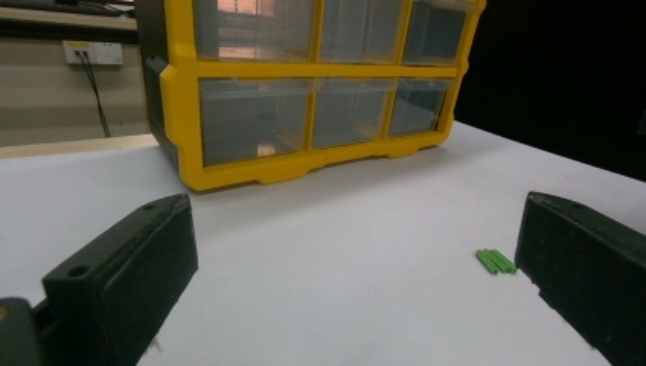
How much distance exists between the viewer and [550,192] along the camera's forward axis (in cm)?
41.3

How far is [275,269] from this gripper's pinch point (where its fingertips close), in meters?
0.141

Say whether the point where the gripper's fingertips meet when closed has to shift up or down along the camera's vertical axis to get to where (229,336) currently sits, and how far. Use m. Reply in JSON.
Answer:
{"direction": "down", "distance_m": 0.079}

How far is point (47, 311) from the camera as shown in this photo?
53mm

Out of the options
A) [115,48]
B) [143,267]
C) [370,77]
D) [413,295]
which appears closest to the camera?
[143,267]

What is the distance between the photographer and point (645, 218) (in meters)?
0.377

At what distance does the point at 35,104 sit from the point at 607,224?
154.3cm

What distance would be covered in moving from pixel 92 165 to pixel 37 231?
4.45 inches

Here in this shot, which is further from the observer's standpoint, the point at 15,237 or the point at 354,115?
the point at 354,115

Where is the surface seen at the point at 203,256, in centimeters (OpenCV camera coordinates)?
(-8.7, 5.3, 23.8)

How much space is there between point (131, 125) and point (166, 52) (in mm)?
1271

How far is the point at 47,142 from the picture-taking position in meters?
1.209

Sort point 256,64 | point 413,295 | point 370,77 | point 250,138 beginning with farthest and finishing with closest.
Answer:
point 370,77
point 250,138
point 256,64
point 413,295

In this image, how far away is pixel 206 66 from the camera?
0.267 meters

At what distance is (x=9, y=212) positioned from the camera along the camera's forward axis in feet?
0.834

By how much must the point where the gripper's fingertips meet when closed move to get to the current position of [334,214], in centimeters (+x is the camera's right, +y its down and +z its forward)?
(0.1, 2.2, 19.6)

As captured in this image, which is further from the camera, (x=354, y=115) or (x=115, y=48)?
(x=115, y=48)

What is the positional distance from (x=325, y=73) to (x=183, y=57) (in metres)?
0.141

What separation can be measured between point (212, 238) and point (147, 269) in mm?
201

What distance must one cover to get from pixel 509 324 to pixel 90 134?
150.1 centimetres

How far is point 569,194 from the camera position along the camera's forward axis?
413 mm

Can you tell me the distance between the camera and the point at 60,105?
3.890ft

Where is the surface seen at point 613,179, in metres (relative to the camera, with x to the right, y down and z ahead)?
(0.423, -0.005, 0.478)

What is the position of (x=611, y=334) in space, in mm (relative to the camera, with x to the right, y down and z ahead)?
(59, 31, 67)

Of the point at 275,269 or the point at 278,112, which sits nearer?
the point at 275,269

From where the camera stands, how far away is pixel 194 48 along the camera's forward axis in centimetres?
25.4

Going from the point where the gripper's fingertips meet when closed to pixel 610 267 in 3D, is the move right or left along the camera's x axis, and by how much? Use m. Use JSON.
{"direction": "right", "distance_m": 0.049}
